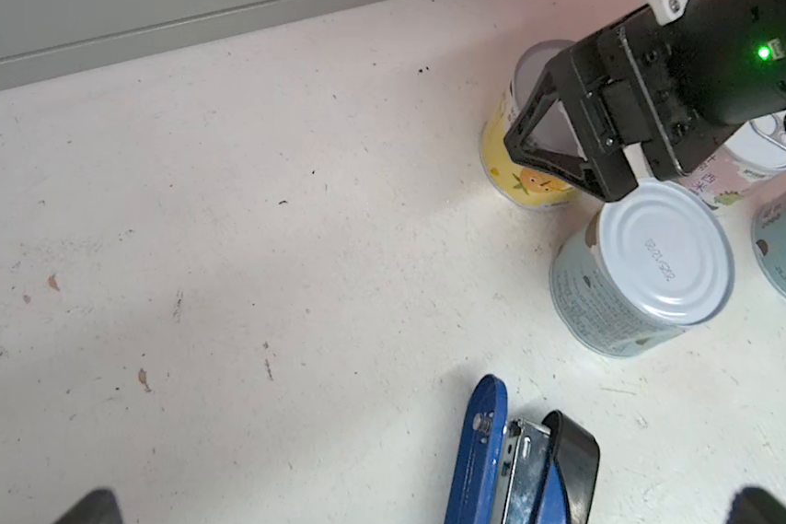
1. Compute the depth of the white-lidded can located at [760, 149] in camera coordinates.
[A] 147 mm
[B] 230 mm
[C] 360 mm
[C]
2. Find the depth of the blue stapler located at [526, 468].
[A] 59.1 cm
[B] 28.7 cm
[B]
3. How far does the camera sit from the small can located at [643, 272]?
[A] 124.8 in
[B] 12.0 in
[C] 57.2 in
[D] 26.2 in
[B]
